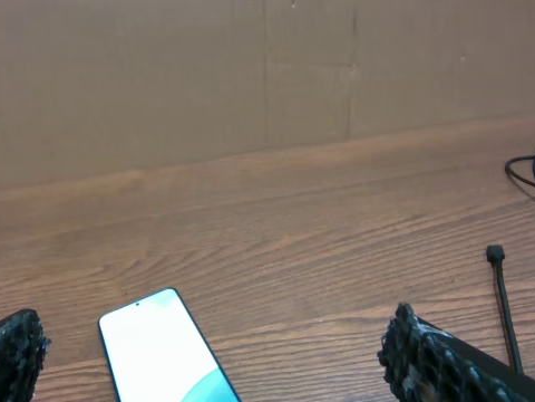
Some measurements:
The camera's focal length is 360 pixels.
The estimated depth of the phone at (166,369) from the camera is twenty-seven centimetres.
Compared with the jaws, the phone at (166,369) is off to the left.
In the gripper's frame, the phone at (166,369) sits relative to its pointing line, up or down, at sixteen centimetres down.
